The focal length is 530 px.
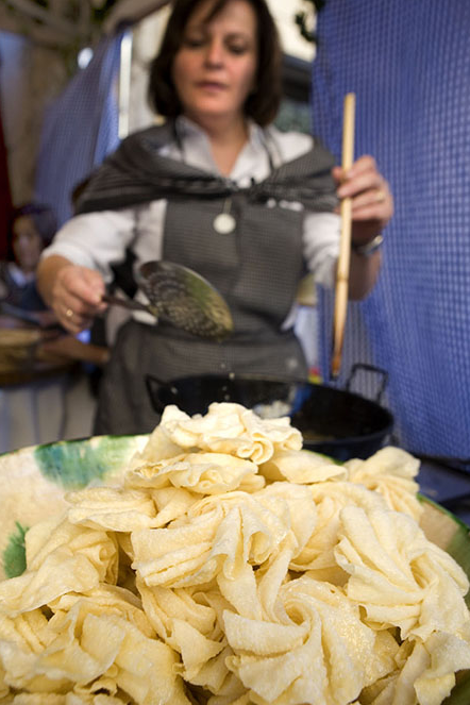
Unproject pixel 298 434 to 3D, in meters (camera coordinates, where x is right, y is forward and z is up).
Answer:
(0.05, 0.45, -0.07)

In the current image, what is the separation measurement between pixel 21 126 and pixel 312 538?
395 cm

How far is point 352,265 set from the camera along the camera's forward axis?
1.27m

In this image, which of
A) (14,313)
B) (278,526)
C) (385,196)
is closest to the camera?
(278,526)

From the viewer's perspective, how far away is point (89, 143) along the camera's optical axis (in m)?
3.04

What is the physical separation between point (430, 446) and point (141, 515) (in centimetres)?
122

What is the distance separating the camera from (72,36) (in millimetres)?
3070

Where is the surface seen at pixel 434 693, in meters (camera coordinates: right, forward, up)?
(0.11, 0.30, -0.19)

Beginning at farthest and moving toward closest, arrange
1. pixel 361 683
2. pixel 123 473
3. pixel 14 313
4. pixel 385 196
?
pixel 14 313, pixel 385 196, pixel 123 473, pixel 361 683

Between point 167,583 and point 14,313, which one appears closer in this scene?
point 167,583

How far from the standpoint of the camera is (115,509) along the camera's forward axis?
39cm

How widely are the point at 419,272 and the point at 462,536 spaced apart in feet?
3.69

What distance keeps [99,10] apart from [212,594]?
3123 millimetres

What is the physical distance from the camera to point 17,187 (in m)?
3.69

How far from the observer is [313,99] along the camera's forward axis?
6.18 ft

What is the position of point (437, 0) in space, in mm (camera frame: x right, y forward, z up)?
(504, 1346, 876)

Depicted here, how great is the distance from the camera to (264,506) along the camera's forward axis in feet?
1.27

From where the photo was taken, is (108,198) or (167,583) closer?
(167,583)

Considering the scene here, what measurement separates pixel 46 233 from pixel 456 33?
2.28 meters

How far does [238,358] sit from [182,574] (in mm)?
852

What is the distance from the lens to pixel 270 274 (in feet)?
3.96

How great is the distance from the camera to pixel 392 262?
156 cm

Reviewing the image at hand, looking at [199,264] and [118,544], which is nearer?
[118,544]
